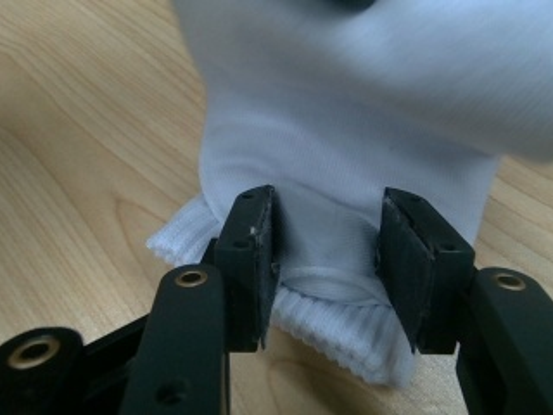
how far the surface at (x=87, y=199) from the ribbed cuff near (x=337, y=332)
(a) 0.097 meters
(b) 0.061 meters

(a) 0.097 meters

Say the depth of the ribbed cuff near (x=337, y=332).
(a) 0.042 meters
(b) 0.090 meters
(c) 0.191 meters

(b) 0.090 meters

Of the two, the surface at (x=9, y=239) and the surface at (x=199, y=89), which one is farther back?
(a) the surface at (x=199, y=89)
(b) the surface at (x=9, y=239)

(a) the surface at (x=199, y=89)

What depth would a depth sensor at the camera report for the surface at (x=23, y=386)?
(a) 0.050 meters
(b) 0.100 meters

(a) 0.050 meters

